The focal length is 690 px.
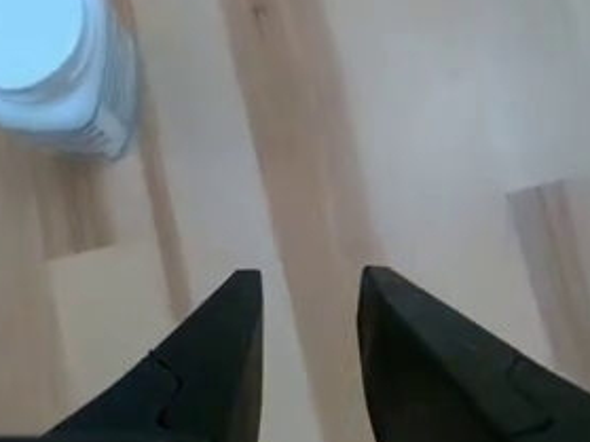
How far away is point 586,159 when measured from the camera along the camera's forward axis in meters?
0.27

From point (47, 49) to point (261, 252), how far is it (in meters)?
0.11

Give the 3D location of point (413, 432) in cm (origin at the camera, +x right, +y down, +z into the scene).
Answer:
(1.4, 2.5, 8.5)

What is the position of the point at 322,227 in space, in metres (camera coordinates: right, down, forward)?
(0.010, 0.002, 0.264)

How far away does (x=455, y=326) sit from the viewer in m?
0.09

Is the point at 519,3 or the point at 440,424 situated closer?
the point at 440,424

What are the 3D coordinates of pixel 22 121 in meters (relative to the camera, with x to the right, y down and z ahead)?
(-0.081, -0.030, 0.198)

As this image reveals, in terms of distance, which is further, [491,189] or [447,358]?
[491,189]

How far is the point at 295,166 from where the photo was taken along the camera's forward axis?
0.27m

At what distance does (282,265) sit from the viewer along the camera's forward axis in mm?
262

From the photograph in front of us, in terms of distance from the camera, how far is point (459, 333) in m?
0.08

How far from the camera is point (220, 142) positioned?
265 millimetres

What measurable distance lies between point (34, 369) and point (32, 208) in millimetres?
61

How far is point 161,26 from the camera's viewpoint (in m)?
0.27

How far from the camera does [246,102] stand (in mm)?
267

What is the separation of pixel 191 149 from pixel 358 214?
6.9 cm

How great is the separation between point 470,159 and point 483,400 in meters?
0.21

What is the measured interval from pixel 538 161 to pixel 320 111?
8.6cm

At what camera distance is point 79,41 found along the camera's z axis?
183 millimetres
